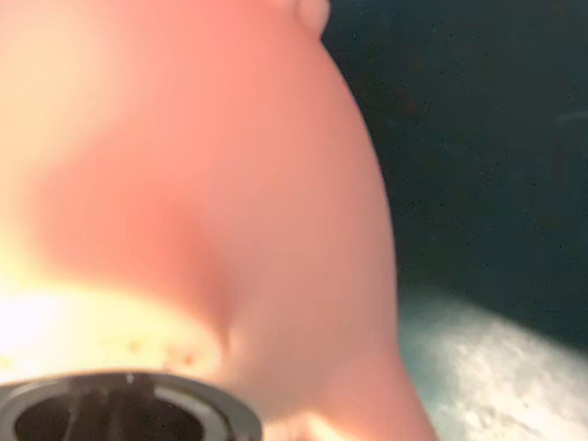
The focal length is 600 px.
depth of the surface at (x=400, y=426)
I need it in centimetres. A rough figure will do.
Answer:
Its depth is about 10 cm.
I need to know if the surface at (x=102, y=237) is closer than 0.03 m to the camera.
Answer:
No.
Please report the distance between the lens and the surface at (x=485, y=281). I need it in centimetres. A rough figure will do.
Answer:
Around 13 cm.
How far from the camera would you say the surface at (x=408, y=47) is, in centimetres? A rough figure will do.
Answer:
Approximately 13 cm.
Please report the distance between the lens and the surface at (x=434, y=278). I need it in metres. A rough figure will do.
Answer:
Its depth is about 0.14 m.
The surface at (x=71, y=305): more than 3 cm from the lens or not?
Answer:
Yes.
